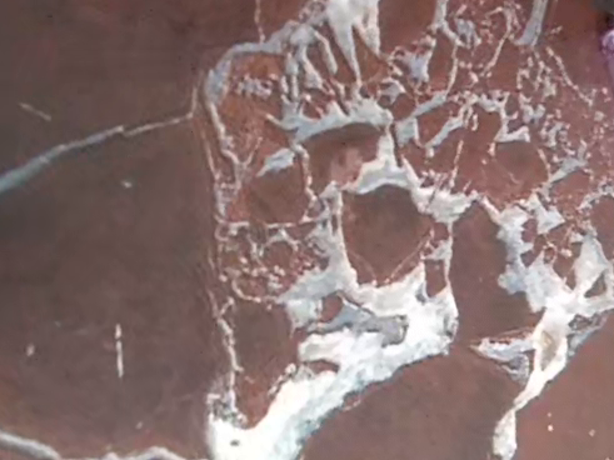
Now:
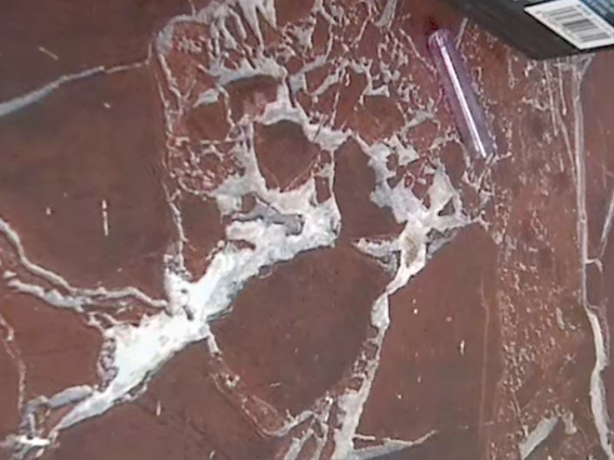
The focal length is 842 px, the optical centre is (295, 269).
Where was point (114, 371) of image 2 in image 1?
out of view
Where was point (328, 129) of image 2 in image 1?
[446, 193]
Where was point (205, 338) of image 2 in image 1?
out of view
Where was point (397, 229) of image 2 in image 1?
[531, 321]
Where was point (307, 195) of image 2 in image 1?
[413, 288]
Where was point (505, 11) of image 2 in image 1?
out of view
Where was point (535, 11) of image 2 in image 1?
out of view
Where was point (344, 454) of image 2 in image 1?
out of view
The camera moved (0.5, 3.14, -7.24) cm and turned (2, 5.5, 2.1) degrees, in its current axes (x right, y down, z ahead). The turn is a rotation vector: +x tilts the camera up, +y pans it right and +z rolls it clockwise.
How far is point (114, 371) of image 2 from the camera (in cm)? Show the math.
In image 1: out of view, so can't triangulate
Estimated depth ≈ 21.4 cm
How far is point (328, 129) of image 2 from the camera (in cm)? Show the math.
In image 1: (446, 193)
Lens distortion: small, but non-square pixels can throw off triangulation
Estimated depth ≈ 26.9 cm
